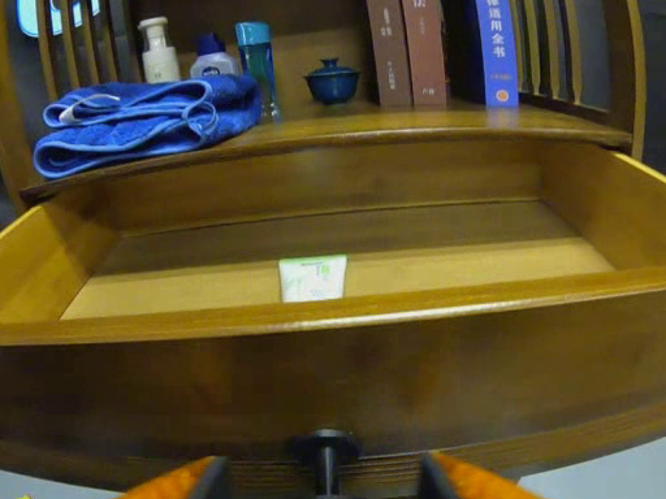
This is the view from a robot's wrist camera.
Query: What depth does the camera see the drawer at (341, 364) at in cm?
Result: 11.3cm.
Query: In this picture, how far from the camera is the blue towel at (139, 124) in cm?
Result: 29.7cm.
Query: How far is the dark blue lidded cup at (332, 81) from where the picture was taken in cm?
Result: 47.7cm.
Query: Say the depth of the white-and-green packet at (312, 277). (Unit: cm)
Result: 31.1cm.
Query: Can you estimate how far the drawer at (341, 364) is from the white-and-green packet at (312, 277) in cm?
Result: 19.9cm.
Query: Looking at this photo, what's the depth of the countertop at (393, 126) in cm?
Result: 31.0cm.
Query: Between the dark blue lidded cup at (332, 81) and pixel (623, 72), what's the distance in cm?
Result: 32.6cm.
